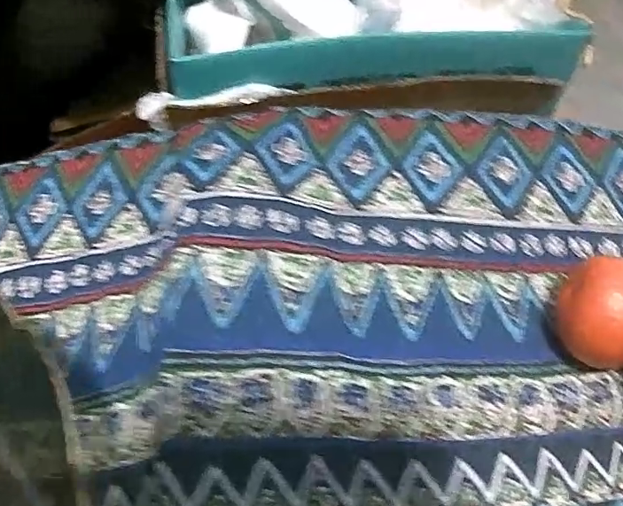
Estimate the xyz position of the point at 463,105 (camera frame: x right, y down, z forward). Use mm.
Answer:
(125, -134, 456)

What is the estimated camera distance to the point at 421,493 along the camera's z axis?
0.170 meters

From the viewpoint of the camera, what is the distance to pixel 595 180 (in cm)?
26.2

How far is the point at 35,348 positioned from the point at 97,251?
93mm

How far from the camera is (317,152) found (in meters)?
0.261

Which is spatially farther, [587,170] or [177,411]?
[587,170]

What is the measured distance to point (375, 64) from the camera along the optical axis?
1.341 feet

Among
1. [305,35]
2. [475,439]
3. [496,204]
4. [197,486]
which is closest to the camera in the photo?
[197,486]

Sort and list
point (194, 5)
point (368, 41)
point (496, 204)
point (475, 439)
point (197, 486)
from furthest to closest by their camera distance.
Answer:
point (194, 5) → point (368, 41) → point (496, 204) → point (475, 439) → point (197, 486)

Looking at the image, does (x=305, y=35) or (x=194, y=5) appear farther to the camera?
(x=194, y=5)

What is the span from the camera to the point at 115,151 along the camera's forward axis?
0.916 ft

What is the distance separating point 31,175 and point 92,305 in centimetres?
9.9

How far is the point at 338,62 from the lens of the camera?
40.2 centimetres

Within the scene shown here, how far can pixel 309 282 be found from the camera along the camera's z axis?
0.706 feet

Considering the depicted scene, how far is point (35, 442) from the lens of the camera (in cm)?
18.2

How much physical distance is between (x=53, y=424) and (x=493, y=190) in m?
0.218

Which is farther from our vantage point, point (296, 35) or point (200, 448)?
point (296, 35)

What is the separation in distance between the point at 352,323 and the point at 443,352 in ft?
0.126

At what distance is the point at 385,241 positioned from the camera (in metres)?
0.237

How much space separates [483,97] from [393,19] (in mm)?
105

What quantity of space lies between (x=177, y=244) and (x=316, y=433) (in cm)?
9.5

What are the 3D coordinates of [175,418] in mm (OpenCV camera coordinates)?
(-47, 52, 173)

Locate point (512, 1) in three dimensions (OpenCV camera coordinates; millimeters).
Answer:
(161, -237, 433)
